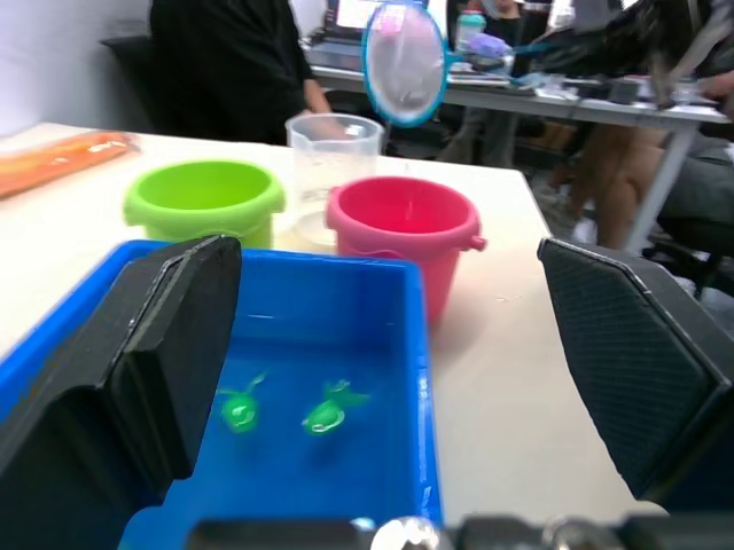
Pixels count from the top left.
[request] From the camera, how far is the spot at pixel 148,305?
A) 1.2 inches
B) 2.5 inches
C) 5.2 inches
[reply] B
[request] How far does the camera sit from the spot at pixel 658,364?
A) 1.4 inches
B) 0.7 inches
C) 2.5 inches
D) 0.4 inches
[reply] C
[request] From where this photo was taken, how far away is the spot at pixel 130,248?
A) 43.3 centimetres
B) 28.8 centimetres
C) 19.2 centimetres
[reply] B
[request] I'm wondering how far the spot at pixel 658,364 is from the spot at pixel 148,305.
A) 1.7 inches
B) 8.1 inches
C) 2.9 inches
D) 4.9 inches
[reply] C
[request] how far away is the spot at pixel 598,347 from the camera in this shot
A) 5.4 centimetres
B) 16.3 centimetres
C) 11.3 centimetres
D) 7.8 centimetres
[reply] D
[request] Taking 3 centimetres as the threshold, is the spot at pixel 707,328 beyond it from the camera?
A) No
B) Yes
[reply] B
